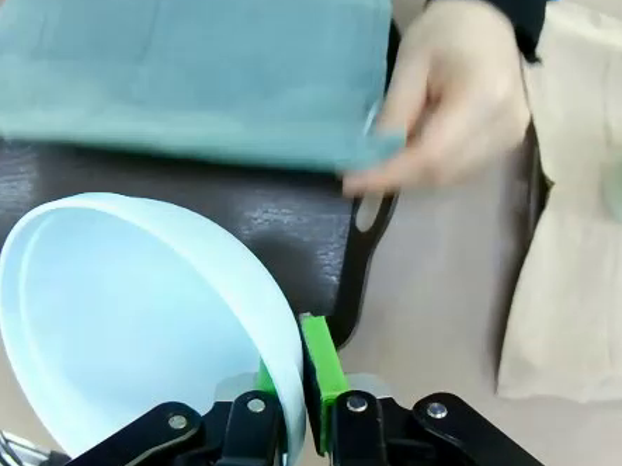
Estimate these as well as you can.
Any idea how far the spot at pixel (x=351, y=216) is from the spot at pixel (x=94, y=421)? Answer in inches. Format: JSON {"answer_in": 11.2}
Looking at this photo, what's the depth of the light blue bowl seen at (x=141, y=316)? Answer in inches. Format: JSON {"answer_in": 6.5}
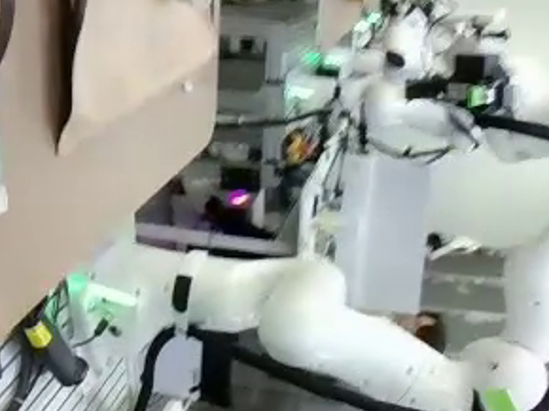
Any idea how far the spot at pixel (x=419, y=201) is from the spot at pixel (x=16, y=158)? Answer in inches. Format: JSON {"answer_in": 87.1}
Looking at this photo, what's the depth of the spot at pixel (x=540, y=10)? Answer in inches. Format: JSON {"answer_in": 178.9}
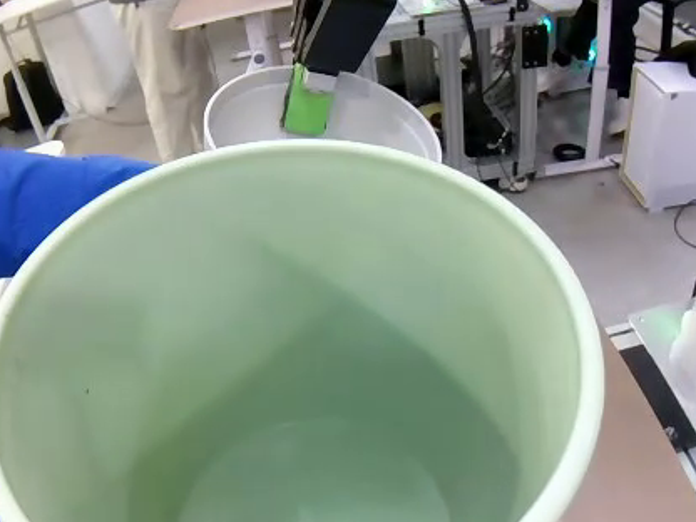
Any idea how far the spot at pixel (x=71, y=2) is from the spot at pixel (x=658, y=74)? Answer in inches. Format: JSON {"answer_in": 111.1}
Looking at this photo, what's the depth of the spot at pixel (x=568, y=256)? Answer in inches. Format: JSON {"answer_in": 76.0}
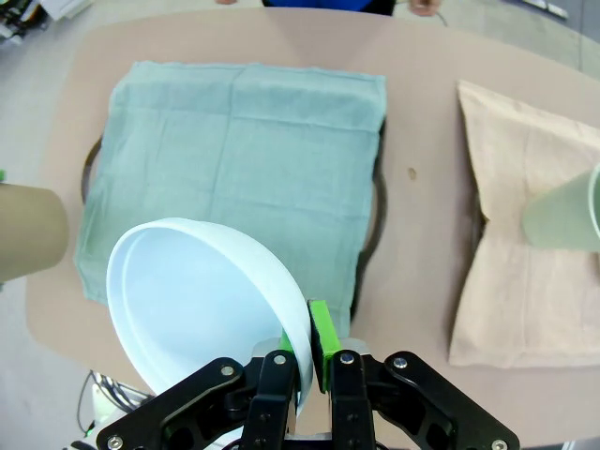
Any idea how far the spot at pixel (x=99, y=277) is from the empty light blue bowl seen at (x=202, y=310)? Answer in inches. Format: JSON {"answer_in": 13.2}
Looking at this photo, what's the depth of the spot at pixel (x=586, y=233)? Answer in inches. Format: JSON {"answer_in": 9.5}
